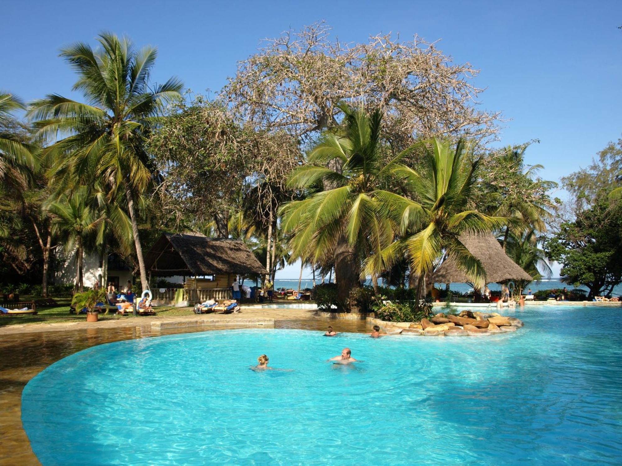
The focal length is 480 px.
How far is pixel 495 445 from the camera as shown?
611 centimetres

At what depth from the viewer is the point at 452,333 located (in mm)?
14375

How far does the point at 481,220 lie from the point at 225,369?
881 centimetres

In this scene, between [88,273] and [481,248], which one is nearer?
[481,248]

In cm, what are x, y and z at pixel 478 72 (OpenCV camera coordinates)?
(710, -681, 2023)

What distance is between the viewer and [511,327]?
643 inches

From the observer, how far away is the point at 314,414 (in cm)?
745

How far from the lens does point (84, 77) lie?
18.7 metres

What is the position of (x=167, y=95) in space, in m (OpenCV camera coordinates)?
(-5.89, -5.64, 19.62)

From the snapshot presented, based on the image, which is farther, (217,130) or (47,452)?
(217,130)

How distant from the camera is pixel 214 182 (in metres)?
22.0

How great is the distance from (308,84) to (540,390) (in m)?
14.9

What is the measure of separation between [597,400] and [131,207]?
17.3 metres

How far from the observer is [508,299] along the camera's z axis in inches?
1134

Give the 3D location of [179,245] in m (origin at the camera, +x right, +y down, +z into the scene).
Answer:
(-6.39, 0.63, 23.19)

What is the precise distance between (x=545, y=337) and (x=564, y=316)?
9338 mm

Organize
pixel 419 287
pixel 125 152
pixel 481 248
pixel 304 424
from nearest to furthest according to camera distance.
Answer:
1. pixel 304 424
2. pixel 419 287
3. pixel 125 152
4. pixel 481 248

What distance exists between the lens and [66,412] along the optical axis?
6.93 m

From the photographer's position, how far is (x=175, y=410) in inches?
294

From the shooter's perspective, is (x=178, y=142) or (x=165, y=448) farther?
(x=178, y=142)

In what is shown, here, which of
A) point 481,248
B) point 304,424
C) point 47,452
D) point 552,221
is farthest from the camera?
point 552,221

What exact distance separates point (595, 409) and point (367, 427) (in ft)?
12.1

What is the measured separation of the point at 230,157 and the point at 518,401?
15358mm
